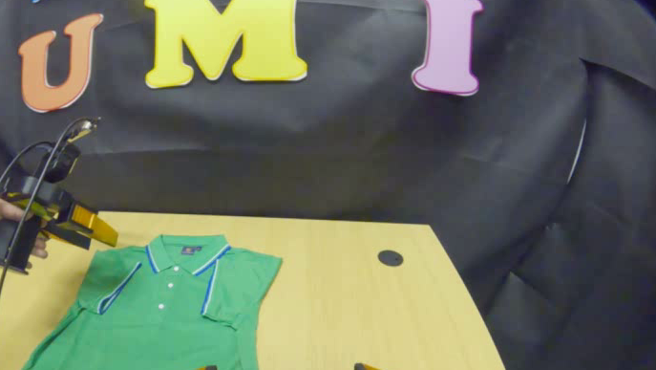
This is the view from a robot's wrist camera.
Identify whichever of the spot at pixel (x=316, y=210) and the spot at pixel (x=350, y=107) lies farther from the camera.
the spot at pixel (x=316, y=210)
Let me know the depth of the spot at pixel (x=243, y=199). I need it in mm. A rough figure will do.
about 697 millimetres
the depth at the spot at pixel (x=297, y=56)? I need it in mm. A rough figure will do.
about 559 millimetres
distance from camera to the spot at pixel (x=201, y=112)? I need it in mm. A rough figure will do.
about 599 millimetres
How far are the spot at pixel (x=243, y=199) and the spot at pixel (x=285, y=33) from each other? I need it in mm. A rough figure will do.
about 430 millimetres
